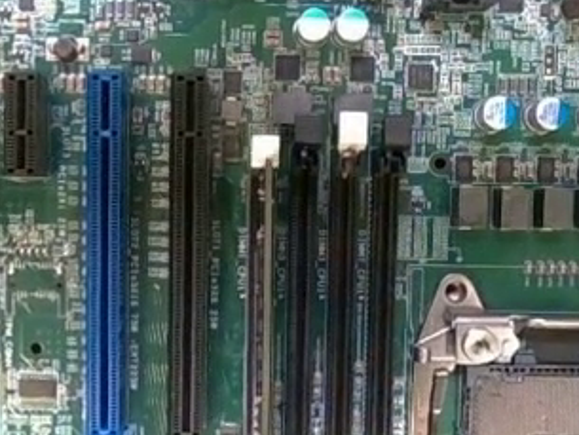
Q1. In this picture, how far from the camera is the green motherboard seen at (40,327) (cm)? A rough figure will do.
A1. 19 cm

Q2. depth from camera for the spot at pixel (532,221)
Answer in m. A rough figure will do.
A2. 0.19 m

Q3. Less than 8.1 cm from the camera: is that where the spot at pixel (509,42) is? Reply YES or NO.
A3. NO

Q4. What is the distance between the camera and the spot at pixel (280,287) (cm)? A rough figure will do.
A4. 19 cm

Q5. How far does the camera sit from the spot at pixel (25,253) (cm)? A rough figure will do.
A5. 19 cm

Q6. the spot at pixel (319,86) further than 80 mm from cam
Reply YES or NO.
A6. YES

